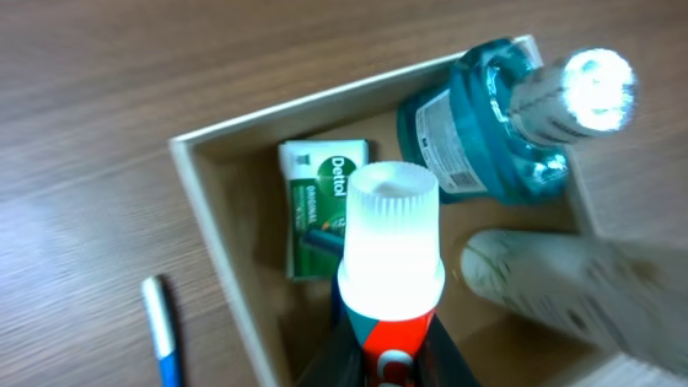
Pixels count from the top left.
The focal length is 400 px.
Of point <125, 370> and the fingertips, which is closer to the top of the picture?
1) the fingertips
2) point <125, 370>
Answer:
1) the fingertips
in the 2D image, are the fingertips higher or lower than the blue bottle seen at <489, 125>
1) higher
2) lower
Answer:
2) lower
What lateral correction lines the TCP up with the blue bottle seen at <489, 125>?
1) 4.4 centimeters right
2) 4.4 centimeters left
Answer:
1) 4.4 centimeters right
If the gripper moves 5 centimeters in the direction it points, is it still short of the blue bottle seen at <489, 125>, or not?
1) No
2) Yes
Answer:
2) Yes
